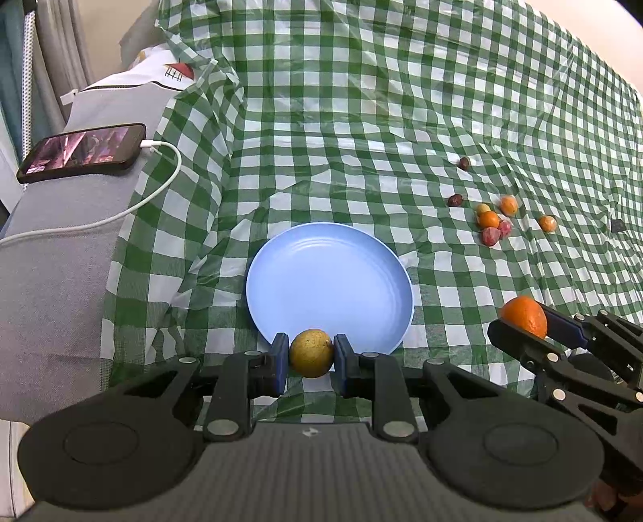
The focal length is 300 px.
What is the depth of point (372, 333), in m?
0.336
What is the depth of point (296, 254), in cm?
38.3
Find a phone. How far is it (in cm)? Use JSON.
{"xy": [103, 149], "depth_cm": 23.8}
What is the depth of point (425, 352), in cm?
33.4
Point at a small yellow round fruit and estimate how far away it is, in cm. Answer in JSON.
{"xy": [311, 354], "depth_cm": 12.6}
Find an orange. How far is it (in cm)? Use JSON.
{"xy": [523, 312], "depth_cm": 14.7}
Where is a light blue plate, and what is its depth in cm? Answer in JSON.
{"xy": [331, 278], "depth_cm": 37.4}
